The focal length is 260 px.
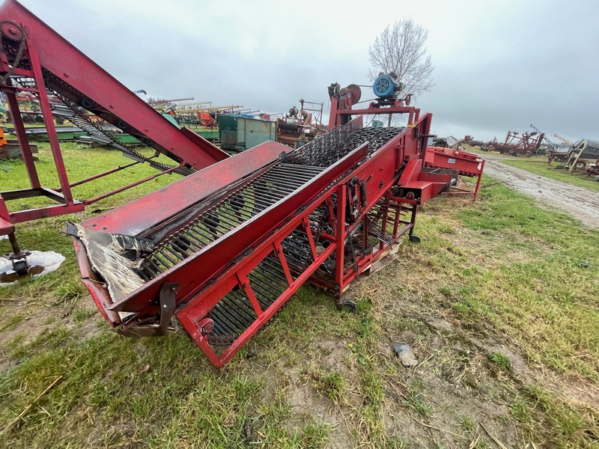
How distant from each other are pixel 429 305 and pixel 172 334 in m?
2.67

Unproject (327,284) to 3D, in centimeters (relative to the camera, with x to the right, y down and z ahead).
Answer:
(30, 65, 277)

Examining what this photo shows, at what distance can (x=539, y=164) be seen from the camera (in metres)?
18.6

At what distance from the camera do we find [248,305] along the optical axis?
8.00 feet

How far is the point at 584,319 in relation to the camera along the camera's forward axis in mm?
2658

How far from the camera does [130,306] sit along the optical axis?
4.02 feet

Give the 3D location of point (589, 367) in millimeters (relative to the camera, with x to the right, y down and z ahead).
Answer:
(2432, 1202, 2148)

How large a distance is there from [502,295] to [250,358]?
117 inches

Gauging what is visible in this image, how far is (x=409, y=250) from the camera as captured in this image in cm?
412

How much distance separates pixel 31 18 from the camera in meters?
2.15

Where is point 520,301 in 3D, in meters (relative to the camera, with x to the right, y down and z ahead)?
(2.53, 0.88, 2.94)

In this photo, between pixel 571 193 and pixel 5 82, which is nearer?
pixel 5 82

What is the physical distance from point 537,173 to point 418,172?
15116 millimetres

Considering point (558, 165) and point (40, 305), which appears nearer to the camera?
point (40, 305)

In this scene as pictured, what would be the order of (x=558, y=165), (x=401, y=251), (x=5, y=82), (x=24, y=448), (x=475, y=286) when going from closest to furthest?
(x=24, y=448) < (x=5, y=82) < (x=475, y=286) < (x=401, y=251) < (x=558, y=165)

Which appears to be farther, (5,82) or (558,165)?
(558,165)

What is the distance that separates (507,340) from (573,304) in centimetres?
128

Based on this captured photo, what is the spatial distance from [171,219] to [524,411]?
122 inches

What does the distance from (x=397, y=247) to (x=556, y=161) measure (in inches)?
1023

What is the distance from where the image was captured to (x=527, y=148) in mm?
25469

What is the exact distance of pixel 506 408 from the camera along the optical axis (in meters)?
1.85

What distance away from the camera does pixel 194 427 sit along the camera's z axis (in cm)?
161

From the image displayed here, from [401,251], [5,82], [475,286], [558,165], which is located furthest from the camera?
[558,165]
